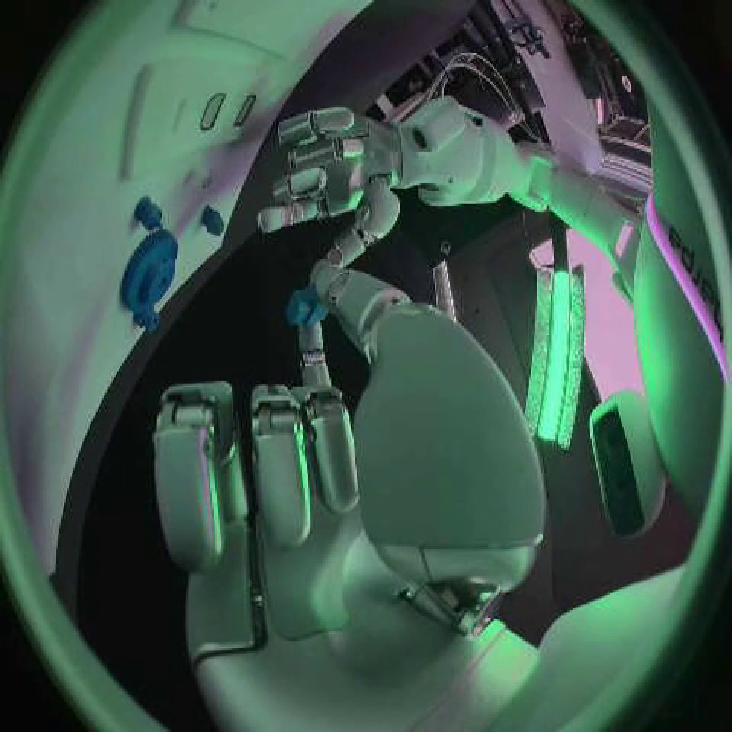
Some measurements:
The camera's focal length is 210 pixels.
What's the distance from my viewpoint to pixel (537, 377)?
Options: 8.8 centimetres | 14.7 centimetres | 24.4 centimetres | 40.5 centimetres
40.5 centimetres
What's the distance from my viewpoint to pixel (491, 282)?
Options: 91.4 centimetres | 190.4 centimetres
190.4 centimetres
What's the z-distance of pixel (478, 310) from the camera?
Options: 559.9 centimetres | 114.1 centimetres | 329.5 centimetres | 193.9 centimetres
193.9 centimetres
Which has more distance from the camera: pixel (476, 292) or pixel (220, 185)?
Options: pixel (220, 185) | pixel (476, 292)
pixel (476, 292)
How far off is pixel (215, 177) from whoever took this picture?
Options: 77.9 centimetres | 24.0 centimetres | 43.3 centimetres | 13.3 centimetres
13.3 centimetres
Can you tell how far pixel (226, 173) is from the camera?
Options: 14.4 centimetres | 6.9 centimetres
14.4 centimetres
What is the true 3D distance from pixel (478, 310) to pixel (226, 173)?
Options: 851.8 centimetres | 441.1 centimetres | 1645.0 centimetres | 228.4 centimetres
228.4 centimetres
